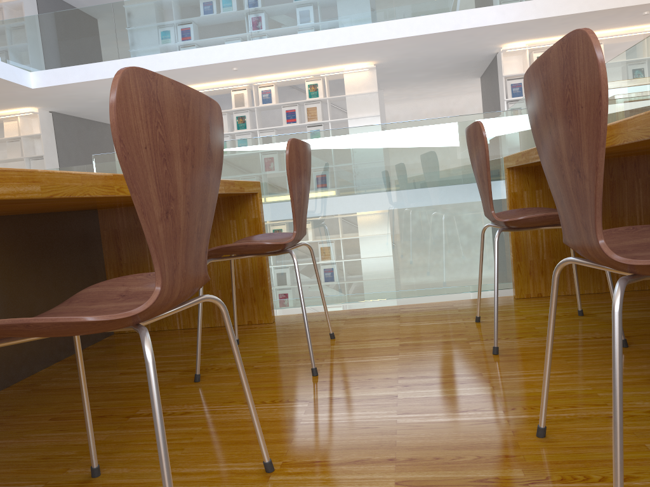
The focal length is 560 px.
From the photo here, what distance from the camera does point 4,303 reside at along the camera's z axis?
6.06ft

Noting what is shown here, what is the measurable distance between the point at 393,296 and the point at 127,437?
1.41 m

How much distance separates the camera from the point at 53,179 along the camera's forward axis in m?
0.98

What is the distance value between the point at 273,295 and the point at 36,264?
0.96 metres

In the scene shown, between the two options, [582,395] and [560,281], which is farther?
[560,281]

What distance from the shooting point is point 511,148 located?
2.40 meters

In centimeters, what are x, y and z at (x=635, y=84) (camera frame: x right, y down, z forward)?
(156, -81, 284)

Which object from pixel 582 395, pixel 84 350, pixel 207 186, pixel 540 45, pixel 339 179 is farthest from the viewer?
pixel 540 45

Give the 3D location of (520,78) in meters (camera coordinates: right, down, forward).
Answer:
(2.76, -2.34, 7.97)

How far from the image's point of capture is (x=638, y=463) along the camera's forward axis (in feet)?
3.20

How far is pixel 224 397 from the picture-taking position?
5.01 ft

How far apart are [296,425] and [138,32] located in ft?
23.9

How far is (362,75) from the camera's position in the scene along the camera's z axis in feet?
26.6

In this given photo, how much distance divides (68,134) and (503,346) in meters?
9.51

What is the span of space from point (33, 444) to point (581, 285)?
2.06 metres

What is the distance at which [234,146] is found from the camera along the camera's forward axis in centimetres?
247

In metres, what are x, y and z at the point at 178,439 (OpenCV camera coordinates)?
(-0.33, 0.45, 1.28)

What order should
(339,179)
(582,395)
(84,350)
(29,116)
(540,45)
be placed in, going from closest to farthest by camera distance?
(582,395) → (84,350) → (339,179) → (540,45) → (29,116)

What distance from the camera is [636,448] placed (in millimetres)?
1030

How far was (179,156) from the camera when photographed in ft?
2.56

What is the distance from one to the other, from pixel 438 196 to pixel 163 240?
1.83m

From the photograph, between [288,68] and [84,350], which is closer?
[84,350]

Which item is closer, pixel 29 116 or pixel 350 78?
pixel 350 78
